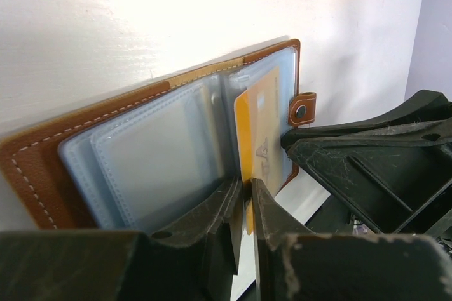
> The gripper stays where it is. In which sideways direction in the picture should the brown card holder seen at column 27, row 159 be moved to line up with it? Format: JSON
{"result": "right"}
> To reach the brown card holder seen at column 27, row 159, which way would the tan-gold credit card seen at column 257, row 113 need to slide across the image, right or left? Format: JSON
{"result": "left"}
> If the tan-gold credit card seen at column 257, row 113 were slid to the brown card holder seen at column 27, row 159, which way would it move in the image, down or up? Format: JSON
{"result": "down"}
> With the tan-gold credit card seen at column 257, row 113 as the destination, does the brown card holder seen at column 27, row 159 travel closer to the camera or farther from the camera? Format: JSON
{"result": "farther"}
